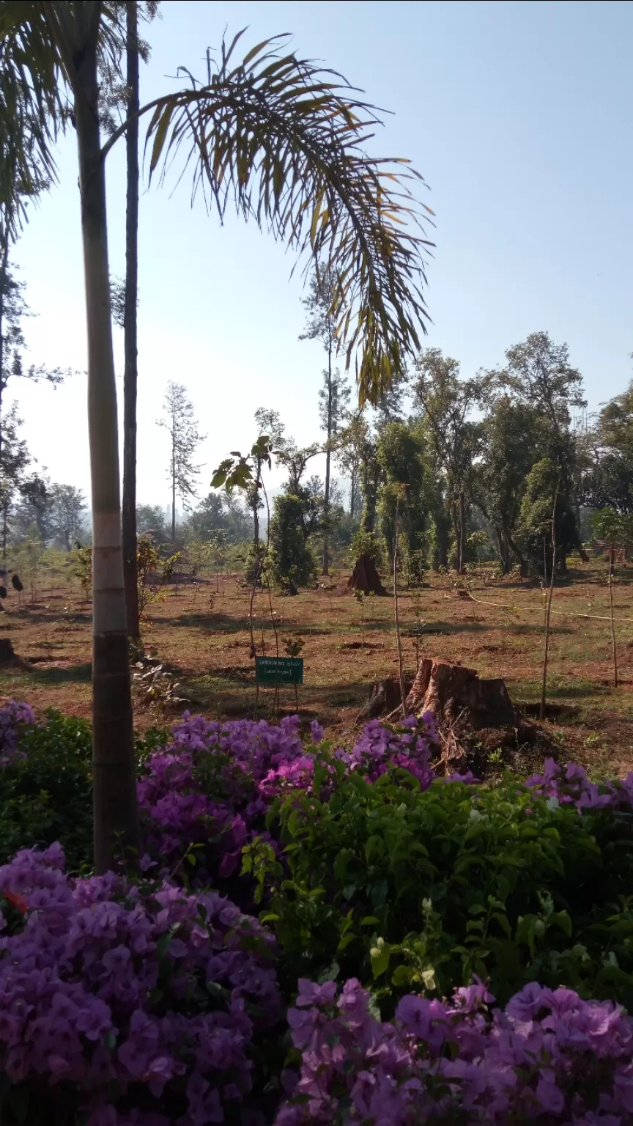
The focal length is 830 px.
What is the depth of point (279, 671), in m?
4.82
